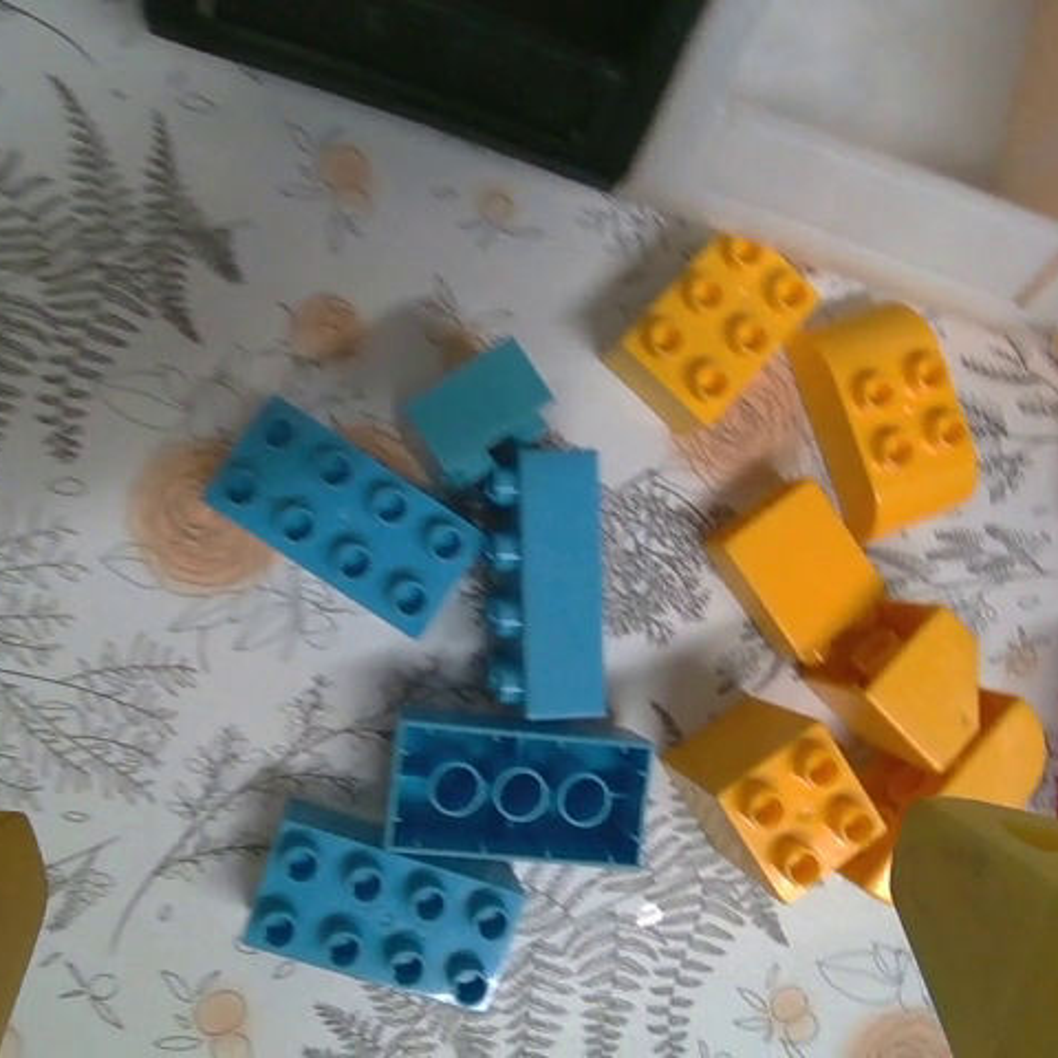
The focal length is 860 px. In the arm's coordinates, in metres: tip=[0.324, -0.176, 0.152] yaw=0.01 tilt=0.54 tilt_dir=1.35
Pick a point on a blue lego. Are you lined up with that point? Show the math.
Blue lego: pixel (378, 915)
Going straight down, the gripper lands at: (396, 697)
Error right in the image ≈ -0.006 m
Error up in the image ≈ -0.051 m
Image right, in the arm's axes = (cos(yaw), sin(yaw)) = (cos(0.01), sin(0.01)) = (1.000, 0.010)
Image up, in the arm's axes = (-sin(yaw), cos(yaw)) = (-0.010, 1.000)
Move = error right × image right + error up × image up = -0.006 × (1.000, 0.010) + (-0.051) × (-0.010, 1.000) = (-0.005, -0.051) m
New position = tip + move = (0.324, -0.176) + (-0.005, -0.051) = (0.319, -0.227) m
Distance to move = √((-0.005)² + (-0.051)²) = 0.051 m
Lined up (within 0.02 m)? 0.051 ≥ 0.02, so no
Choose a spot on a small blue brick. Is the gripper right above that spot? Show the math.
Small blue brick: pixel (543, 552)
Going straight down, the gripper lands at: (396, 697)
Error right in the image ≈ 0.033 m
Error up in the image ≈ 0.037 m
Image right, in the arm's axes = (cos(yaw), sin(yaw)) = (cos(0.01), sin(0.01)) = (1.000, 0.010)
Image up, in the arm's axes = (-sin(yaw), cos(yaw)) = (-0.010, 1.000)
Move = error right × image right + error up × image up = 0.033 × (1.000, 0.010) + 0.037 × (-0.010, 1.000) = (0.033, 0.037) m
New position = tip + move = (0.324, -0.176) + (0.033, 0.037) = (0.357, -0.139) m
Distance to move = √(0.033² + 0.037²) = 0.050 m
Lined up (within 0.02 m)? 0.050 ≥ 0.02, so no
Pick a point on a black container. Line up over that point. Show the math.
Black container: pixel (554, 82)
Going straight down, the gripper lands at: (396, 697)
Error right in the image ≈ 0.037 m
Error up in the image ≈ 0.149 m
Image right, in the arm's axes = (cos(yaw), sin(yaw)) = (cos(0.01), sin(0.01)) = (1.000, 0.010)
Image up, in the arm's axes = (-sin(yaw), cos(yaw)) = (-0.010, 1.000)
Move = error right × image right + error up × image up = 0.037 × (1.000, 0.010) + 0.149 × (-0.010, 1.000) = (0.036, 0.149) m
New position = tip + move = (0.324, -0.176) + (0.036, 0.149) = (0.360, -0.027) m
Distance to move = √(0.036² + 0.149²) = 0.153 m
Lined up before moving (within 0.02 m)? 0.153 ≥ 0.02, so no
